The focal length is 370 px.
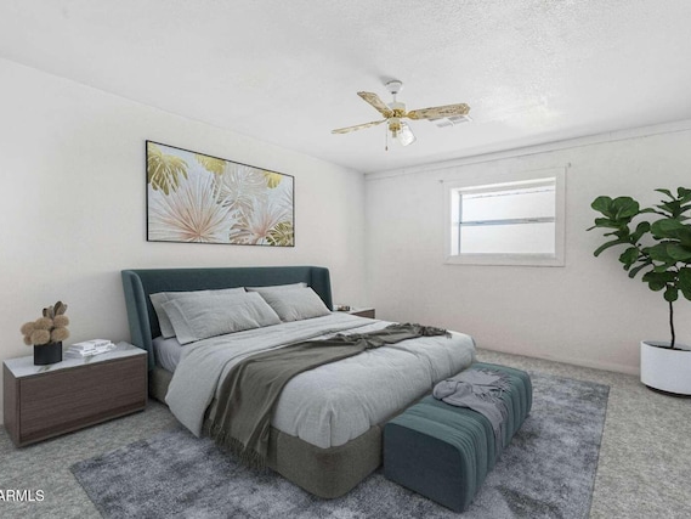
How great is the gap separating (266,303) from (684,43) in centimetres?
370

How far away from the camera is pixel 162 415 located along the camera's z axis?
2848 mm

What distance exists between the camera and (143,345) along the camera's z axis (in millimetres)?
3015

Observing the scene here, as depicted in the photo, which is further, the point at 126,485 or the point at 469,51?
the point at 469,51

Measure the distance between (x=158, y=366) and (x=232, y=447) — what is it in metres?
1.27

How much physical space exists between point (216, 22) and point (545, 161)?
3.89 m

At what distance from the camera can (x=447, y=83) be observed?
2.90 meters

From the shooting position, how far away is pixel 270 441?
6.74 ft

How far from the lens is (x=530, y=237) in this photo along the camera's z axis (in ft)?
15.5

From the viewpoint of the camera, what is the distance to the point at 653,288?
11.1 ft

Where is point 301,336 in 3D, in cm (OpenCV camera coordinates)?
(-36, 63, 303)

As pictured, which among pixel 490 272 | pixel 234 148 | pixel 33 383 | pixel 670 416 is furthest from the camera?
pixel 490 272

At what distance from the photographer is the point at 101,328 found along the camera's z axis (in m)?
3.14

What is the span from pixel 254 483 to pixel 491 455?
130 cm

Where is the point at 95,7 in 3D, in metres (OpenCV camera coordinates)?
(-1.39, -1.40, 2.07)

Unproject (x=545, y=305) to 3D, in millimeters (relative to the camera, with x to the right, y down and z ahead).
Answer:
(2413, 555, 4457)

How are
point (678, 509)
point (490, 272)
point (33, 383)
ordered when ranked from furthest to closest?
point (490, 272) > point (33, 383) > point (678, 509)

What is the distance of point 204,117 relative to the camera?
12.1ft

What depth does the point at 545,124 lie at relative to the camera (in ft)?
12.4

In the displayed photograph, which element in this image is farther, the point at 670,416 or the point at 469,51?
the point at 670,416

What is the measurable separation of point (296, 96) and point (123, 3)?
140cm

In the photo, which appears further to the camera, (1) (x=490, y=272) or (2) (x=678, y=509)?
(1) (x=490, y=272)

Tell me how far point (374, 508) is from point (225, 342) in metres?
1.59
